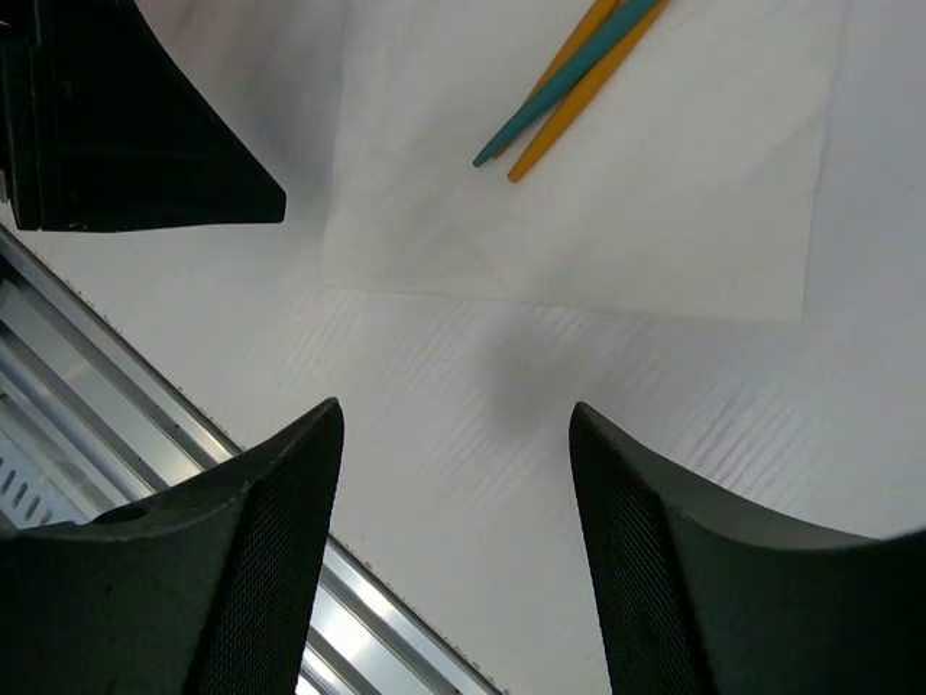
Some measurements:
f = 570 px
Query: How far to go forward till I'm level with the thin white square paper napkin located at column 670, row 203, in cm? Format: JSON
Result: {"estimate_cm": 10.7}
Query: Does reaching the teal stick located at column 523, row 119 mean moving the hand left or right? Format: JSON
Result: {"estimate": "right"}
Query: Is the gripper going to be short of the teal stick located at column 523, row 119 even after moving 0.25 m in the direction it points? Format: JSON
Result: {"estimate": false}
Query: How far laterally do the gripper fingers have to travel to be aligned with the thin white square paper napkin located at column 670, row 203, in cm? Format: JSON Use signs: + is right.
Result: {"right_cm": 8.4}
